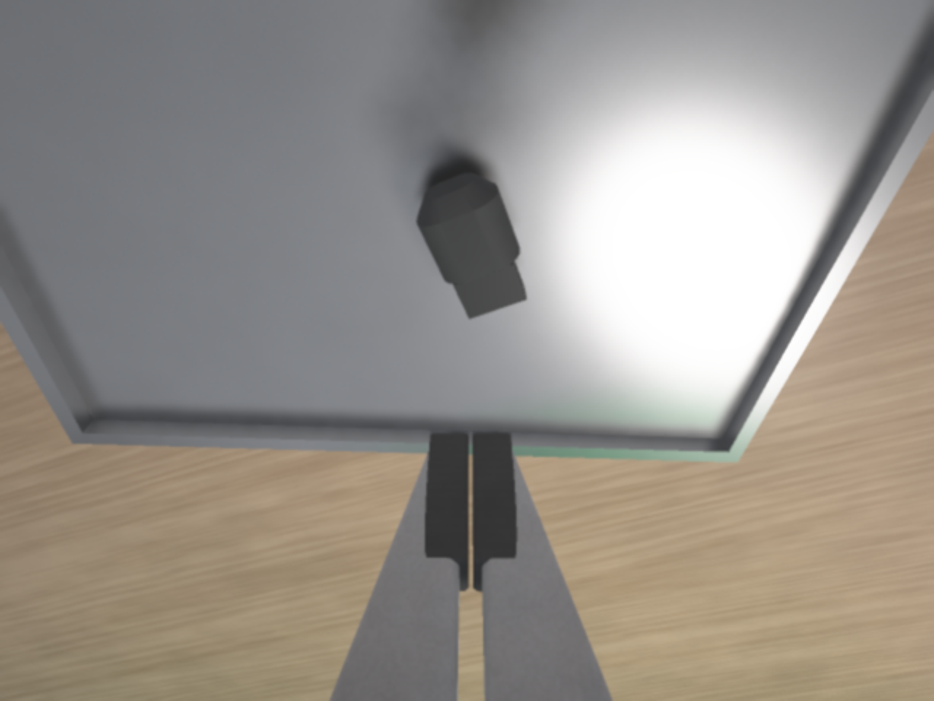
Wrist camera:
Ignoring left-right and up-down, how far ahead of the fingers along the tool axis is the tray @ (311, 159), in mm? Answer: about 83mm
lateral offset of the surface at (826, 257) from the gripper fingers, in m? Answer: right: 0.123m
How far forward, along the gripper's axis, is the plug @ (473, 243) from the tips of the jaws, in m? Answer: about 0.065m
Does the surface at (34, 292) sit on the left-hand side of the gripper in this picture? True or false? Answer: true
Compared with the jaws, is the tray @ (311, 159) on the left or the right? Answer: left
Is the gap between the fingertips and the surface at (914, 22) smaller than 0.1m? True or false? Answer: false
